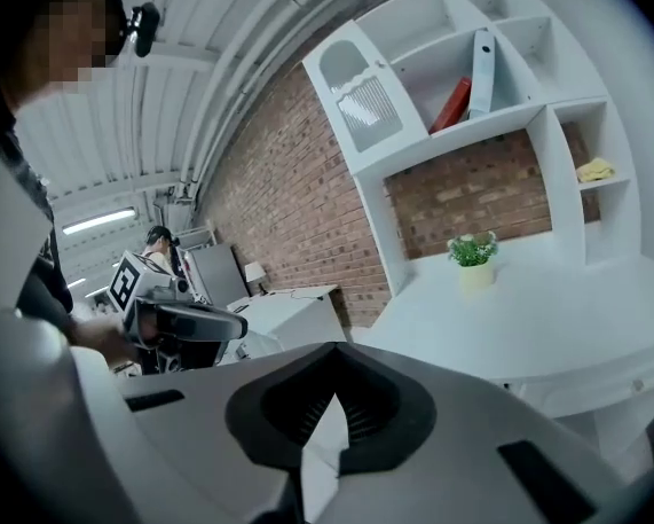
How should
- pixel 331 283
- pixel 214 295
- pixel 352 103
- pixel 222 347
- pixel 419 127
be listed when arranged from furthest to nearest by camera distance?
pixel 214 295
pixel 331 283
pixel 352 103
pixel 419 127
pixel 222 347

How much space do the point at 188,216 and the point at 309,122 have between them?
3485 mm

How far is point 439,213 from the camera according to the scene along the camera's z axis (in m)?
0.714

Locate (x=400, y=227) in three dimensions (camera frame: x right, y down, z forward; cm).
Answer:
(39.0, -18.5, 86.1)

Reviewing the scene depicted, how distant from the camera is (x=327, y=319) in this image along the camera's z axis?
1.127 m

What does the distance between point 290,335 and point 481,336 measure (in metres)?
0.873

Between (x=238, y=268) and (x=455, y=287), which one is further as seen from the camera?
(x=238, y=268)

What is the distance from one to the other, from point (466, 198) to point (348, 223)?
66.2 cm

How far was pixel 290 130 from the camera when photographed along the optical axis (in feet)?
3.547

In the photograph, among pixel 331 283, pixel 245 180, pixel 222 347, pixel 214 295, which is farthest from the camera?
pixel 214 295

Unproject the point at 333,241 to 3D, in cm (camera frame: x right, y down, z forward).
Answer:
(4.6, -14.2, 117.2)

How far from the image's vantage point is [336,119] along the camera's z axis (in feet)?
1.811

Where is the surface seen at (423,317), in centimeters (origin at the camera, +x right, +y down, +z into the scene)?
(29.3, 17.0, 46.9)

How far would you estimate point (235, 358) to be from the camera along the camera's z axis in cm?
207.5

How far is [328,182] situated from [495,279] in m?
1.012

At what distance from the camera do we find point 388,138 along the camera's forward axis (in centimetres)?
47.1

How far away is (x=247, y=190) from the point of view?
5.367ft

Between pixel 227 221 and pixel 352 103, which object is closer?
pixel 352 103

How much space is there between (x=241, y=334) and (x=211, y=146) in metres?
2.283

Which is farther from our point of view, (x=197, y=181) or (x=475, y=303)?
(x=197, y=181)

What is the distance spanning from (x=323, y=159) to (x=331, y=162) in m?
0.066

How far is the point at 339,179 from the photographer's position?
39.00 inches

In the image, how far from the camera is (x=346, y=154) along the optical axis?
57.8 centimetres
